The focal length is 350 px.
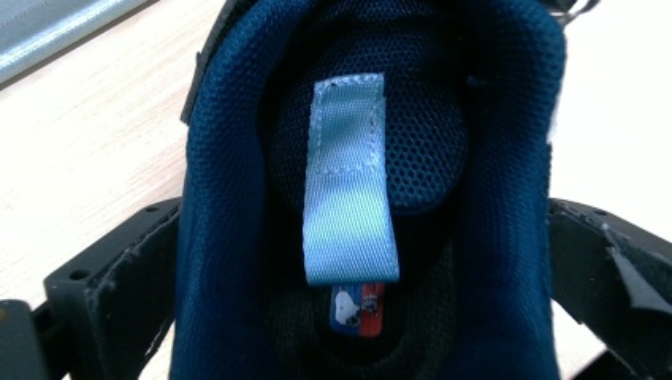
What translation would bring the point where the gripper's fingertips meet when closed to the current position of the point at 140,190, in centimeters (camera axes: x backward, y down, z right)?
(-3.9, -0.7, -9.7)

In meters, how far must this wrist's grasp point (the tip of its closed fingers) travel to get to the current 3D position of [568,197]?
0.09

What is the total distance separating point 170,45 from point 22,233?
0.11 meters

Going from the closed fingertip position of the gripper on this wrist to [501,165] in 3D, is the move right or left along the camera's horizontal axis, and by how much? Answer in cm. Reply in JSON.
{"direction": "right", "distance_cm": 1.9}

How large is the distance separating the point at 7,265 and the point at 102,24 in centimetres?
11.9

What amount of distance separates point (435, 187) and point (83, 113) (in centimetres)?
17.5

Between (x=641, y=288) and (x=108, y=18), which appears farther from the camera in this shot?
(x=108, y=18)

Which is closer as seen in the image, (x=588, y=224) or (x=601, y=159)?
(x=588, y=224)

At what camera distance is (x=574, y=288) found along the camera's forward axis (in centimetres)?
7.9

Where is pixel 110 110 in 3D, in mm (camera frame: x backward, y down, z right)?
(-163, -38, -108)

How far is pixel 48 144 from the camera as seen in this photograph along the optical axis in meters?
0.16

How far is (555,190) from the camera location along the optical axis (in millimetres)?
144

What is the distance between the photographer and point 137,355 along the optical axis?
6.7cm

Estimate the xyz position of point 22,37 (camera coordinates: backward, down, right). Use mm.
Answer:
(-165, -74, -151)

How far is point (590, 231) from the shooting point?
7.3 cm

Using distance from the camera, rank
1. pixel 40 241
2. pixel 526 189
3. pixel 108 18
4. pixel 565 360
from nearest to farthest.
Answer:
pixel 526 189
pixel 565 360
pixel 40 241
pixel 108 18

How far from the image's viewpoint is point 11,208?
152 mm

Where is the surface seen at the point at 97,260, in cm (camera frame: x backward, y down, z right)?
(-6.2, 1.3, -4.4)

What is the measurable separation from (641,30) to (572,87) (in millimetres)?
47

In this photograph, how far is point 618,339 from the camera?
0.07 meters

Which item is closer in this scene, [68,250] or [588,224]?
[588,224]

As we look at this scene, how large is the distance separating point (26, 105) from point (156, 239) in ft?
0.50

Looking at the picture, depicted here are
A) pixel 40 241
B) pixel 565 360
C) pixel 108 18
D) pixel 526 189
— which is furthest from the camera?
pixel 108 18

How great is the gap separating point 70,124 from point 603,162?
9.53 inches

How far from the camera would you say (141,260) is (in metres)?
0.07

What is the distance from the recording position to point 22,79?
0.17 m

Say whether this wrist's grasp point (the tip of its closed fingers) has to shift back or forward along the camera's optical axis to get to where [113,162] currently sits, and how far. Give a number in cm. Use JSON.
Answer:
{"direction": "forward", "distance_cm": 4.3}
